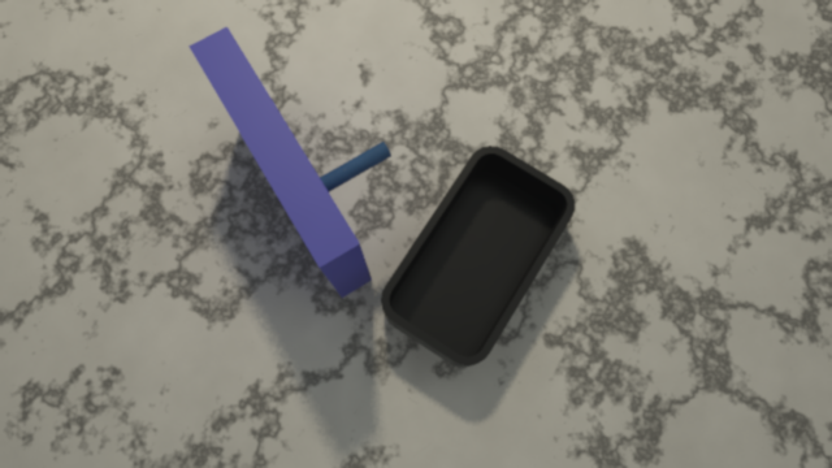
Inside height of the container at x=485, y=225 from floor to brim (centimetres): 3.1
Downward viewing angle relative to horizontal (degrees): 76
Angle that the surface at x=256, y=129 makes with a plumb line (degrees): 90
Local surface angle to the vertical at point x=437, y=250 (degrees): 90
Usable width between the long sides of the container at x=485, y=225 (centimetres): 6.2
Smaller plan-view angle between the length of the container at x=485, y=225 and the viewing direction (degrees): 31
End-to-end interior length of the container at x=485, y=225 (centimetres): 11.7
